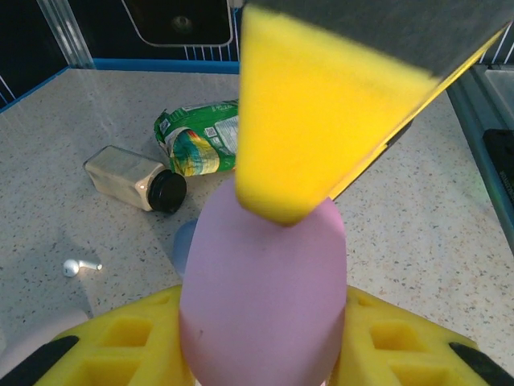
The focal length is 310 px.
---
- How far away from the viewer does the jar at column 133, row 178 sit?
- 0.306 m
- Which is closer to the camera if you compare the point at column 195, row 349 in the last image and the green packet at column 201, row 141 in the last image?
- The point at column 195, row 349 in the last image
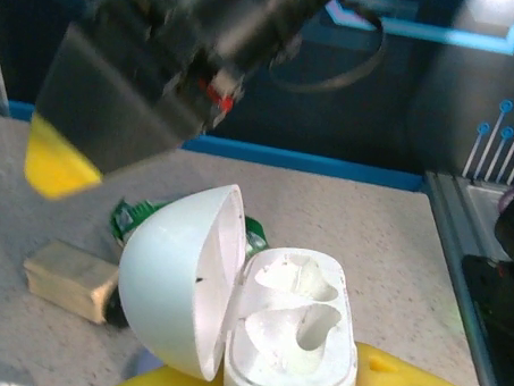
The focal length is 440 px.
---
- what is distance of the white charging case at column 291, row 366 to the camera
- 0.060 m
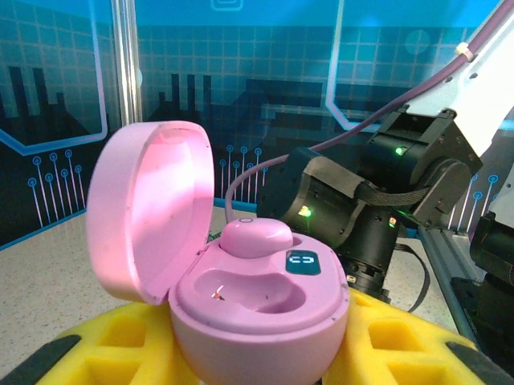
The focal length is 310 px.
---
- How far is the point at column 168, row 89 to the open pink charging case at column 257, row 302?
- 0.796 m
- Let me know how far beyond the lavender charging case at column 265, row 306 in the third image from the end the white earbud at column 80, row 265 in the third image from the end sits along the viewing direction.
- 0.213 m
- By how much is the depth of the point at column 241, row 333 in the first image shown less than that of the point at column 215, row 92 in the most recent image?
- 0.680 m
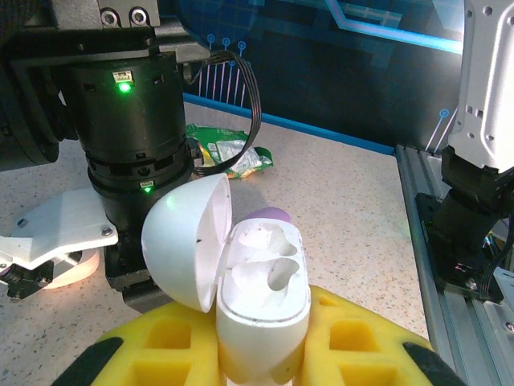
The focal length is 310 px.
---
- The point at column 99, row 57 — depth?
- 0.129 m
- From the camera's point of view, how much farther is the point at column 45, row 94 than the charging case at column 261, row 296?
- 0.075 m
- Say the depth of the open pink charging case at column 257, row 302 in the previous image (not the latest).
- 0.070 m
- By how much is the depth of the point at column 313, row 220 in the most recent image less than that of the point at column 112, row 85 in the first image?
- 0.150 m
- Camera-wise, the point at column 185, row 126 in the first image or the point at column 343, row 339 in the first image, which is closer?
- The point at column 343, row 339 in the first image
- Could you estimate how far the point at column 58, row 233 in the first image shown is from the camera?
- 0.318 m
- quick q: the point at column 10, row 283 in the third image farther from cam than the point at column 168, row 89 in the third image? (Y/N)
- N
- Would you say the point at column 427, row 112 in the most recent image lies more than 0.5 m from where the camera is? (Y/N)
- Y
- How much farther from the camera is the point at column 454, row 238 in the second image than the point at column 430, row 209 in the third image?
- 0.320 m
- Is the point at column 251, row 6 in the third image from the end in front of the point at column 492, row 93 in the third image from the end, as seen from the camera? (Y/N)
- Y
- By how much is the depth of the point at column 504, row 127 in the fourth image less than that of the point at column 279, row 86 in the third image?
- 0.418 m
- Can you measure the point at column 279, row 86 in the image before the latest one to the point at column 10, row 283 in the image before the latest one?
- 0.605 m
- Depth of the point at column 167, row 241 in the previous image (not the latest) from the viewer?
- 0.082 m
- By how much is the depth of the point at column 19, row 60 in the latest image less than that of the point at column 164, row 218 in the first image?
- 0.201 m
